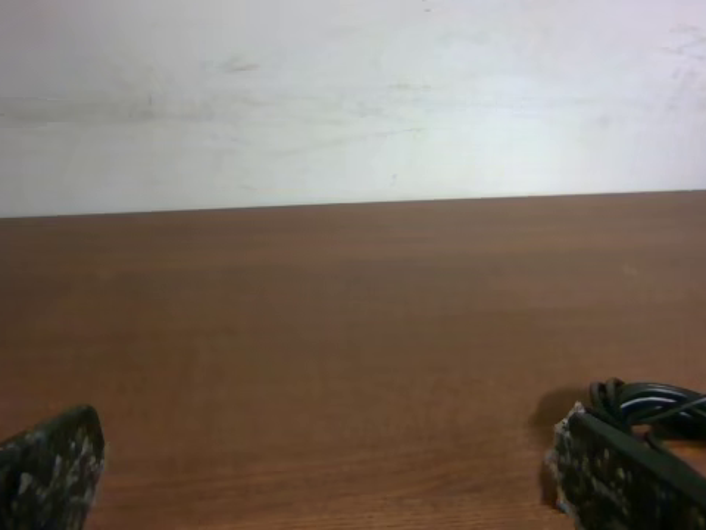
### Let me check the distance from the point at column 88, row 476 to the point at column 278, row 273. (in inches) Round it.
15

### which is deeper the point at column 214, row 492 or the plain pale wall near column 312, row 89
plain pale wall near column 312, row 89

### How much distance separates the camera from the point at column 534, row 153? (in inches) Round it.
25

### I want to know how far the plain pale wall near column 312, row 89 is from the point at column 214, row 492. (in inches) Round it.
18

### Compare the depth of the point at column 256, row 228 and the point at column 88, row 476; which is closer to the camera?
point at column 88, row 476

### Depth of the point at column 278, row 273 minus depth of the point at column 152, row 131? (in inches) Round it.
-3

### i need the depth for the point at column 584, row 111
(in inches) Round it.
24

